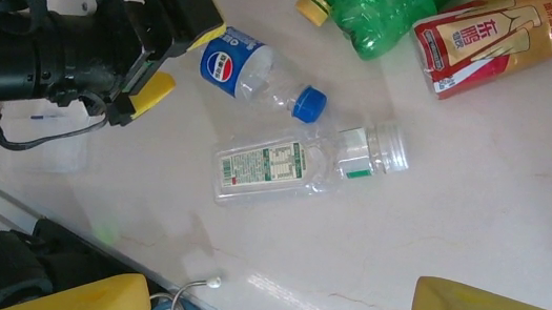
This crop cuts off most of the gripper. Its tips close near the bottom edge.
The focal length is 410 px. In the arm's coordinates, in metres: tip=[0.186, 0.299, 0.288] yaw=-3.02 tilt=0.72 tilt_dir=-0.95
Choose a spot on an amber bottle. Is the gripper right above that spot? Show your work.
Amber bottle: at (493, 28)
Where the gripper would land: (406, 235)
Error right in the picture ≈ 0.069 m
Error up in the picture ≈ 0.144 m
Picture right, in the arm's axes = (cos(yaw), sin(yaw)) = (cos(-3.02), sin(-3.02)) = (-0.993, -0.121)
Picture up, in the arm's axes = (-sin(yaw), cos(yaw)) = (0.121, -0.993)
Move = error right × picture right + error up × picture up = 0.069 × (-0.993, -0.121) + 0.144 × (0.121, -0.993) = (-0.051, -0.151) m
Goal = tip + move = (0.186, 0.299) + (-0.051, -0.151) = (0.135, 0.148) m
Distance to move = √((-0.051)² + (-0.151)²) = 0.159 m
Lined up (within 0.02 m)? 0.159 ≥ 0.02, so no
